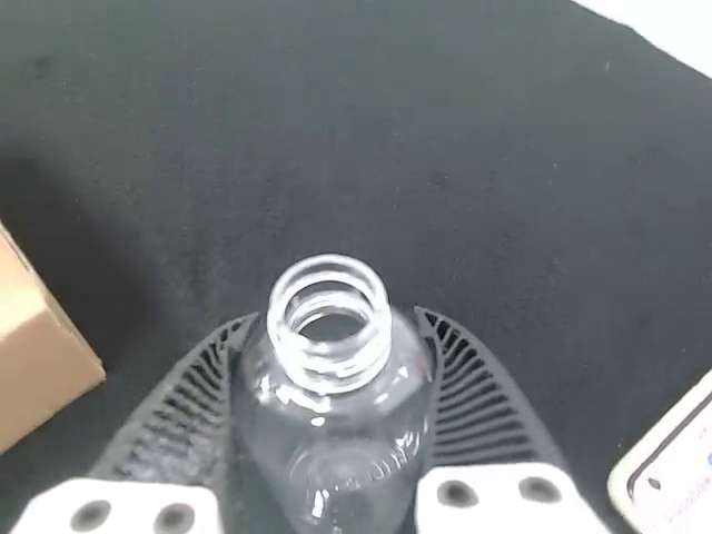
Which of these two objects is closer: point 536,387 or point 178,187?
point 536,387

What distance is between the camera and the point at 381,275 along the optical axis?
214 mm

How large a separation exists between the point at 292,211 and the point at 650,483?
171 millimetres

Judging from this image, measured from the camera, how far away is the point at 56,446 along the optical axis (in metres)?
0.174

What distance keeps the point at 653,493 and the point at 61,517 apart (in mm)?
175

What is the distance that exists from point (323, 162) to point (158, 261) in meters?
0.089

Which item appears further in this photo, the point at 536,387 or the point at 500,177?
the point at 500,177

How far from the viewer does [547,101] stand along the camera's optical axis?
27.4 centimetres

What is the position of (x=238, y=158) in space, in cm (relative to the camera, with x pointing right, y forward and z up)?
(-5.4, 24.6, 5.0)

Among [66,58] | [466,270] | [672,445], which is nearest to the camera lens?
[672,445]

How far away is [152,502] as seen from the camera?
75 mm

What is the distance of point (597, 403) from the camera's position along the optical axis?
18.7 cm

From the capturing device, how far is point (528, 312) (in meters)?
0.206

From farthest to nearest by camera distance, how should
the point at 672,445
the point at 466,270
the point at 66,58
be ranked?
the point at 66,58, the point at 466,270, the point at 672,445

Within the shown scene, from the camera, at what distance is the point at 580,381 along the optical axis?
192 millimetres

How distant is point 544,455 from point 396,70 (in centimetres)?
24.3

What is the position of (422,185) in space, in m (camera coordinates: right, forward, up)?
(0.035, 0.240, 0.037)

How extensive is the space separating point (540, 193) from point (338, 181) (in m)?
0.095

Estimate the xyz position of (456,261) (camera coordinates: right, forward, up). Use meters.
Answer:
(0.046, 0.218, 0.000)

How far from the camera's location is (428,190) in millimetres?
239

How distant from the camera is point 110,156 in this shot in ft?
0.798

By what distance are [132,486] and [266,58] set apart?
0.841 feet
